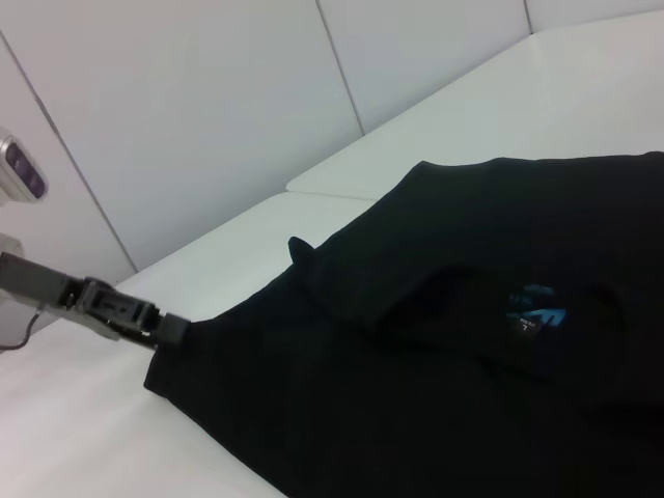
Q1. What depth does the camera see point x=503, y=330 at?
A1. 39.7 cm

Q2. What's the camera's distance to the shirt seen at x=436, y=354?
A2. 40.1 cm

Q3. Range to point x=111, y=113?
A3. 78.9 cm

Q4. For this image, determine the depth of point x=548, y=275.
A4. 43.6 cm

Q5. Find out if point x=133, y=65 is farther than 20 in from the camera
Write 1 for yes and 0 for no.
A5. 1

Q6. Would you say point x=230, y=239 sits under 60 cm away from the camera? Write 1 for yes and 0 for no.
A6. 0

